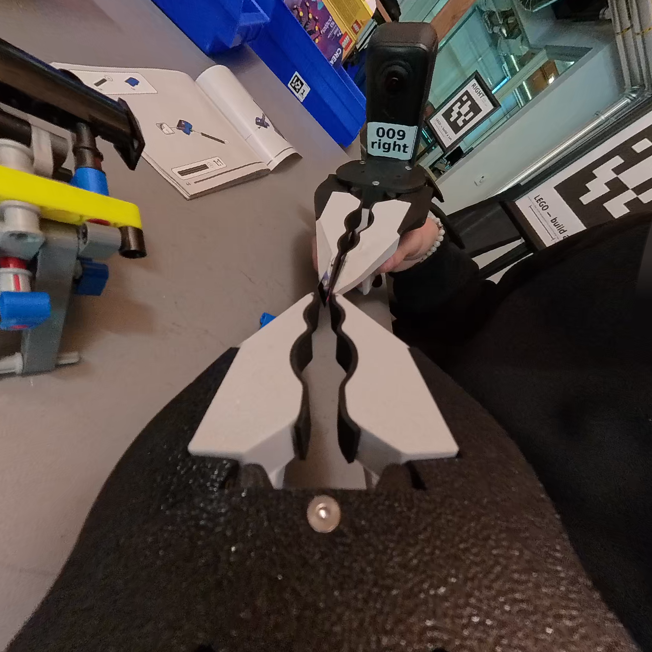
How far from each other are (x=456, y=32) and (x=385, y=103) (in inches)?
253.24

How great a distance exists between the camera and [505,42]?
4.207m

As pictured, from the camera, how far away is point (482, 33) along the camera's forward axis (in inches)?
171.45

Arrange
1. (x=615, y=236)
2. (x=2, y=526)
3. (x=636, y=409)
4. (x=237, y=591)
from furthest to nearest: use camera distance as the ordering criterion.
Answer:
(x=615, y=236) > (x=636, y=409) > (x=2, y=526) > (x=237, y=591)

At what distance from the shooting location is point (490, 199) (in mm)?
1330

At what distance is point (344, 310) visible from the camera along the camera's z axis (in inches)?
4.64

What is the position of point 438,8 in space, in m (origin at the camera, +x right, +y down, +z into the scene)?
(1.402, -3.944, 3.396)

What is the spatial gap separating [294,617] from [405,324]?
12.82 inches

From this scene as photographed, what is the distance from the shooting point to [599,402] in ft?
0.602

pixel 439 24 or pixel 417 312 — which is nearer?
pixel 417 312

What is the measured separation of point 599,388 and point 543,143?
431.9 cm

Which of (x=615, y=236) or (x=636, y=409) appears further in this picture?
(x=615, y=236)

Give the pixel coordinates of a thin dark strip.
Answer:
(322, 292)

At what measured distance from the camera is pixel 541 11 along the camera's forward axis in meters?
3.515

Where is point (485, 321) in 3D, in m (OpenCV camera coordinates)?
(0.170, -0.005, 0.293)

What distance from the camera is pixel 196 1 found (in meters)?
0.298

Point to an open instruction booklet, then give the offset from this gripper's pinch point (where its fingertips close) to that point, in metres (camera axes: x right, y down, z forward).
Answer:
(198, 134), offset (-0.107, -0.145, 0.075)

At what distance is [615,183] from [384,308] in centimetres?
54.7

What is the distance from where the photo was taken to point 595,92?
2818mm
